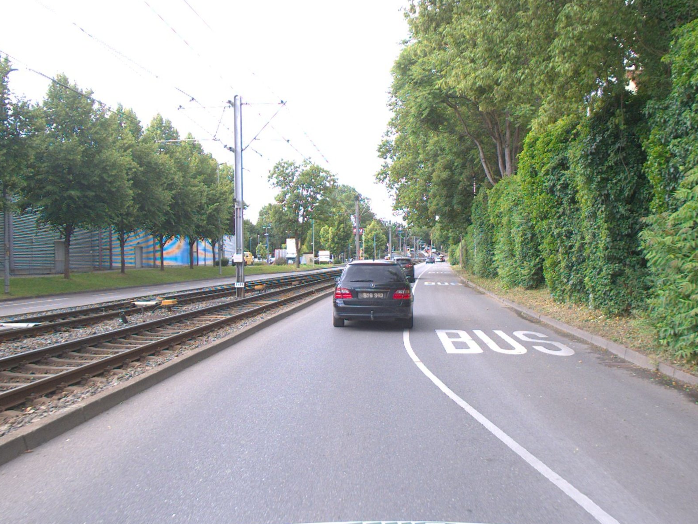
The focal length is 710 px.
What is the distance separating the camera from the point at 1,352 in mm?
11856

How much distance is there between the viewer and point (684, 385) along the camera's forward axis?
871cm

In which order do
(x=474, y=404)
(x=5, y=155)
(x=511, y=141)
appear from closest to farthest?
1. (x=474, y=404)
2. (x=5, y=155)
3. (x=511, y=141)

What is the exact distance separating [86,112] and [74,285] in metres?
10.4

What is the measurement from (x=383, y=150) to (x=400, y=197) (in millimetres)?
8225

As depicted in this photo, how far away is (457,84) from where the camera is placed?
40.6 feet

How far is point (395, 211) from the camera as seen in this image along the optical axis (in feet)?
217

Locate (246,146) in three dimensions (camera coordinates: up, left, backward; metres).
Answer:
(4.24, 3.93, -27.47)

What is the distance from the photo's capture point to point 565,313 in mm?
17205

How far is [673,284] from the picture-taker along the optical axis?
30.2 ft

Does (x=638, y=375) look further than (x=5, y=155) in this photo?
No

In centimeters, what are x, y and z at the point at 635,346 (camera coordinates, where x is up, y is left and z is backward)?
(-129, -462, -1138)

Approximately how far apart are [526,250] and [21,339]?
1870 cm

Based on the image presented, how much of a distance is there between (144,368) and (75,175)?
39.3 meters

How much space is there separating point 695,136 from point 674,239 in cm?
136

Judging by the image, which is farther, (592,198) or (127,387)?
(592,198)

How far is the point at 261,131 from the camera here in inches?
1090

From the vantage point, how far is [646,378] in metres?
9.18

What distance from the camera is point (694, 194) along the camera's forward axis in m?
8.85

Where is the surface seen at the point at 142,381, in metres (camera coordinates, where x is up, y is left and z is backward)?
(-1.28, 2.33, -8.07)

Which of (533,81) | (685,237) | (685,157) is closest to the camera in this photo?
(685,237)

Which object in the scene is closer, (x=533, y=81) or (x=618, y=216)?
(x=533, y=81)

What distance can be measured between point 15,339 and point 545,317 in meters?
12.1
